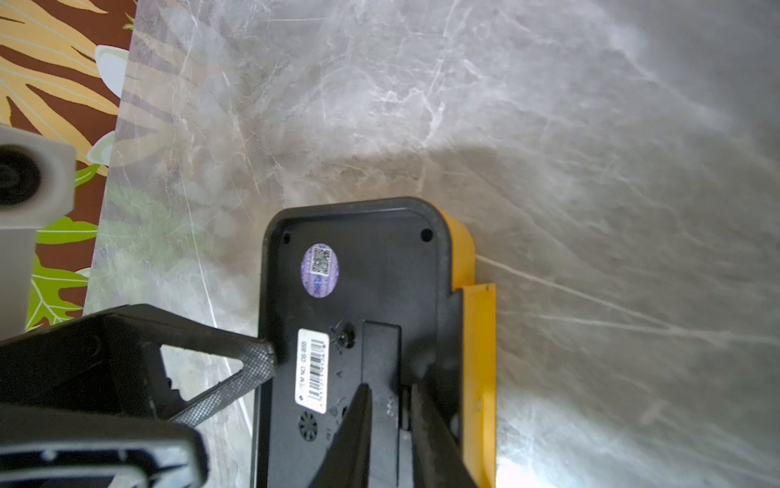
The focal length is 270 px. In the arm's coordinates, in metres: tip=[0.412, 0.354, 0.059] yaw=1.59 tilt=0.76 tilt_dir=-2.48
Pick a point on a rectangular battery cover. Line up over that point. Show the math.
Rectangular battery cover: at (382, 354)
Going straight down, the gripper lands at: (394, 395)
Gap right in the image ≈ -0.005 m
Gap up in the image ≈ 0.012 m
Image right, in the arm's axes = (cos(yaw), sin(yaw)) = (cos(1.59), sin(1.59)) = (-0.019, 1.000)
Image up, in the arm's axes = (-sin(yaw), cos(yaw)) = (-1.000, -0.019)
Move = gap right × image right + gap up × image up = -0.005 × (-0.019, 1.000) + 0.012 × (-1.000, -0.019) = (-0.012, -0.005) m
Target = tip + move = (0.412, 0.354) + (-0.012, -0.005) = (0.400, 0.349) m
Distance to move = √((-0.012)² + (-0.005)²) = 0.013 m
Already lined up (within 0.02 m)? 0.013 < 0.02, so yes
